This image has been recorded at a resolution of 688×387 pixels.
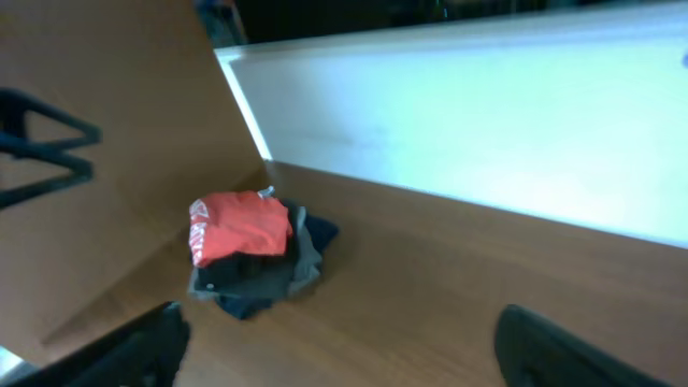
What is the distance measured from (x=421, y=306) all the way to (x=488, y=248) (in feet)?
0.62

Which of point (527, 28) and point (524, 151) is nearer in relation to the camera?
point (527, 28)

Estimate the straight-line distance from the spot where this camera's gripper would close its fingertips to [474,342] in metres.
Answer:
0.56

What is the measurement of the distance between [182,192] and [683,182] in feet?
3.70

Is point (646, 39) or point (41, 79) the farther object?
point (41, 79)

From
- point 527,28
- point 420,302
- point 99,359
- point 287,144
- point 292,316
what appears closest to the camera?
point 99,359

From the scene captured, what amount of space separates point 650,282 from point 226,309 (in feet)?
2.57

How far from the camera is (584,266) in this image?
0.62 m

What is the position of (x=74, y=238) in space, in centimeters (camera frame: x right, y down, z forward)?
(-64.3, 11.0, 83.5)

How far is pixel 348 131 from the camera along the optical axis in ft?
3.09

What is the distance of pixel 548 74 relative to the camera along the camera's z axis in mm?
575

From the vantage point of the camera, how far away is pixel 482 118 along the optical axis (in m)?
0.69

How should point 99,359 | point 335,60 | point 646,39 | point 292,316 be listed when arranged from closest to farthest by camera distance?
point 99,359 < point 646,39 < point 292,316 < point 335,60

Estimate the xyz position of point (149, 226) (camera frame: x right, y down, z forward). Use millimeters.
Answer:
(-537, 95, 977)

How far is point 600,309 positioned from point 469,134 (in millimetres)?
384

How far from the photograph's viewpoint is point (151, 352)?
7.6 centimetres

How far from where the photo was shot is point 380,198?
0.93m

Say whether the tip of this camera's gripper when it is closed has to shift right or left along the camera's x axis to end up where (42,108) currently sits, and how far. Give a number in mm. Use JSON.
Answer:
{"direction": "left", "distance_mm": 282}

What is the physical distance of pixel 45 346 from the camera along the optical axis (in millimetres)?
808

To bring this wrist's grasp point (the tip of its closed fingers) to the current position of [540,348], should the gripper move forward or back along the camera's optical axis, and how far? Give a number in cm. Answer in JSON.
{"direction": "back", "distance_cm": 2.1}

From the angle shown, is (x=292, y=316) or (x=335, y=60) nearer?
(x=292, y=316)

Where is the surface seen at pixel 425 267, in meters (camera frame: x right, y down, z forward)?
(0.173, 0.153, 0.715)

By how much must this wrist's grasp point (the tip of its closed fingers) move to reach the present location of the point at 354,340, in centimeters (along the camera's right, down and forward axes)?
(2.4, 23.1, 53.2)

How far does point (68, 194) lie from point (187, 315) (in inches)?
15.91

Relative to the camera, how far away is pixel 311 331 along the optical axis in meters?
0.66

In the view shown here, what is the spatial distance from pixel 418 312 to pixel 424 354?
0.260 ft

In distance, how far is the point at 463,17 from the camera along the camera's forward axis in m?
0.65
